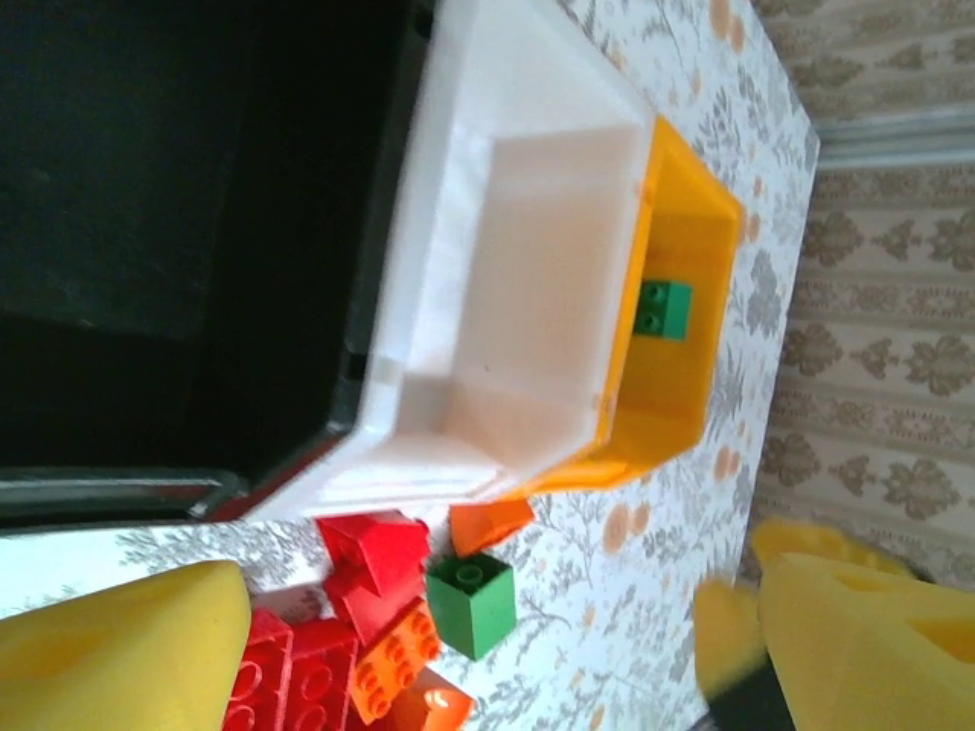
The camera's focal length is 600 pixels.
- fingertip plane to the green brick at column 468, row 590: 0.143 m.
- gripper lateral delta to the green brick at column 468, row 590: 0.014 m to the left.
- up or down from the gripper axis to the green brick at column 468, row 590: Down.
